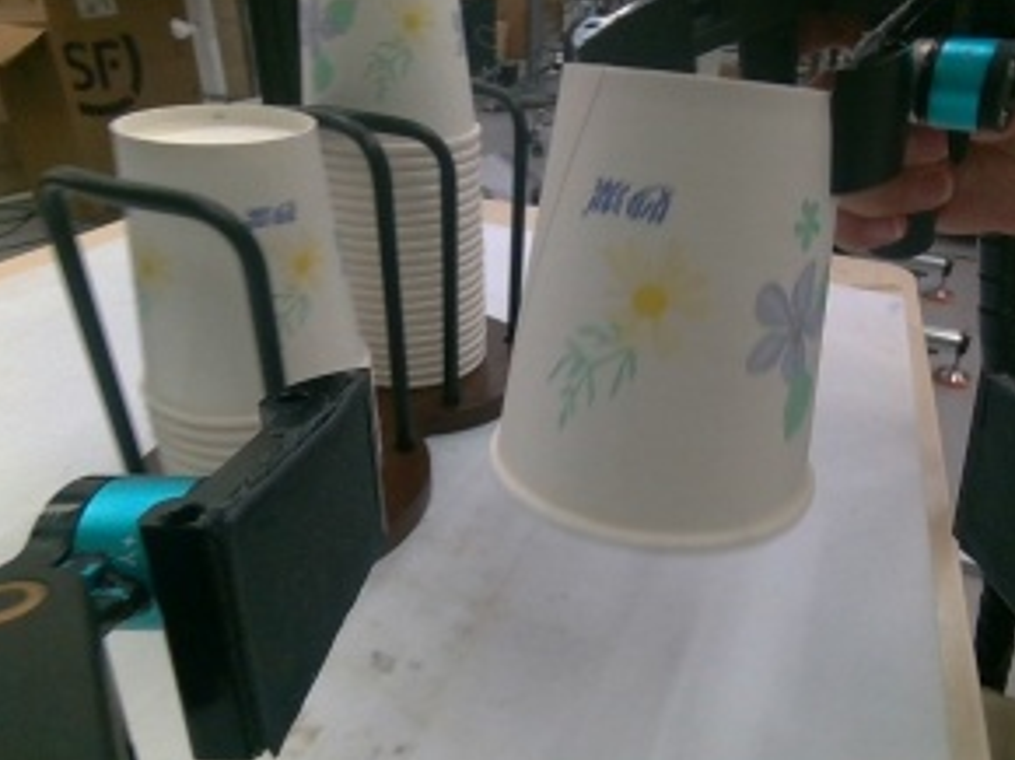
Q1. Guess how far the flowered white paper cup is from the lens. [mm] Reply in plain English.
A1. It's 132 mm away.

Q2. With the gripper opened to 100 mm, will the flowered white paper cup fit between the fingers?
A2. Yes

